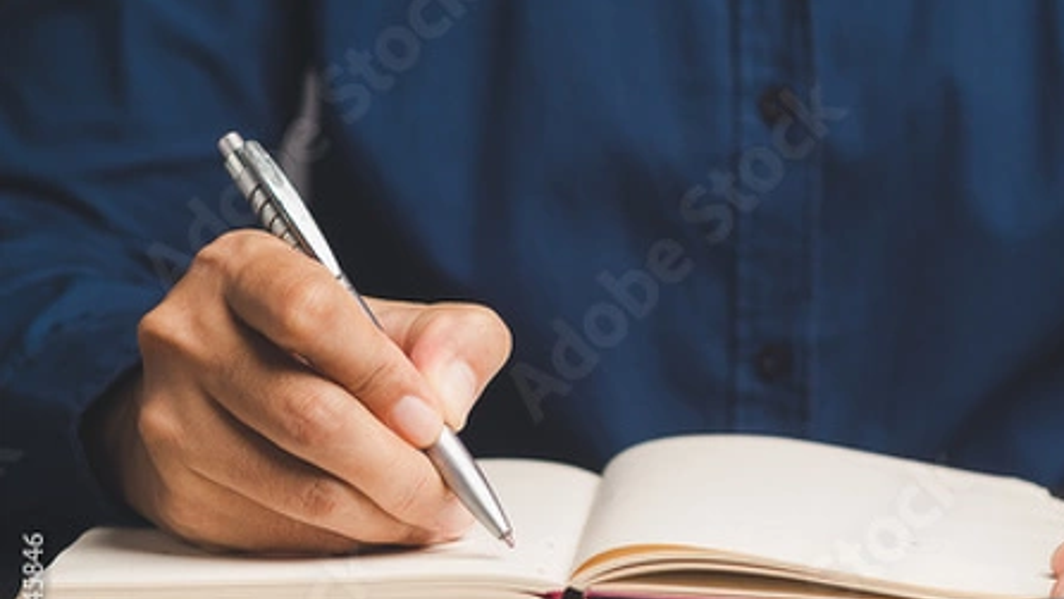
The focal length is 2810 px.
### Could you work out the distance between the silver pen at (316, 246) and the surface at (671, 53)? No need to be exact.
10 inches

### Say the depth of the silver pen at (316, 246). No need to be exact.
30 inches

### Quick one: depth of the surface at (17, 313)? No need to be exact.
32 inches

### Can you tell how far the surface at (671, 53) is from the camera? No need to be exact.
38 inches

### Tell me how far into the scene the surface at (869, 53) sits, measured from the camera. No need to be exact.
38 inches

